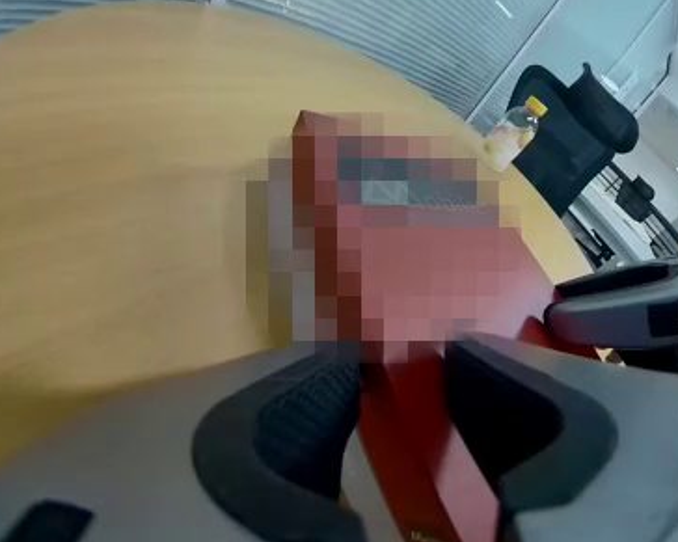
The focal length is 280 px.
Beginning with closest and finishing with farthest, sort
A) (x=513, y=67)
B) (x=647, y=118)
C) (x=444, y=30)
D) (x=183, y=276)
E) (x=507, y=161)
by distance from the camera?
(x=183, y=276), (x=507, y=161), (x=444, y=30), (x=513, y=67), (x=647, y=118)

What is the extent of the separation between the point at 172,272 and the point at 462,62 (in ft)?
3.758

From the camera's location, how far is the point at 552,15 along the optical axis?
0.635 meters

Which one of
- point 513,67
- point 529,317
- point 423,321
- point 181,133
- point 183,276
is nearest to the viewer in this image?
point 423,321

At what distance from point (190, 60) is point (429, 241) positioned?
1.274 feet

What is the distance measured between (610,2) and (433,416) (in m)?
1.906

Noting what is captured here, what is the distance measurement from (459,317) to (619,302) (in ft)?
0.297

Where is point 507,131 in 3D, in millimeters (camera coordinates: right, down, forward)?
(302, -245, 403)

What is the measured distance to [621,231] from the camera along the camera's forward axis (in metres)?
0.831

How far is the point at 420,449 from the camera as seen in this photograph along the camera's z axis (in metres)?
0.095

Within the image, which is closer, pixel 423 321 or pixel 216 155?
pixel 423 321

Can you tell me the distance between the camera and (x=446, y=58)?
763mm

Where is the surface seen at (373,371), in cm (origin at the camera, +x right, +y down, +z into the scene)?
(1.2, 3.9, 11.0)

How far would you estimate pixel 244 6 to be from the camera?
1.587ft

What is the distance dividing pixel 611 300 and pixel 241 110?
1.200ft

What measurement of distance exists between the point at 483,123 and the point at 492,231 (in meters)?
1.346

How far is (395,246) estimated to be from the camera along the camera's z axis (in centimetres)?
12.8

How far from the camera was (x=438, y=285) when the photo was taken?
4.94 inches

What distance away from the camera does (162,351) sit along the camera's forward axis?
0.472 ft

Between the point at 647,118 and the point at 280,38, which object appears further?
the point at 647,118

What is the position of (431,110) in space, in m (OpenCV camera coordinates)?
(0.214, -0.382, 0.574)

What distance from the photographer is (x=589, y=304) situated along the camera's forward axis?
0.121m
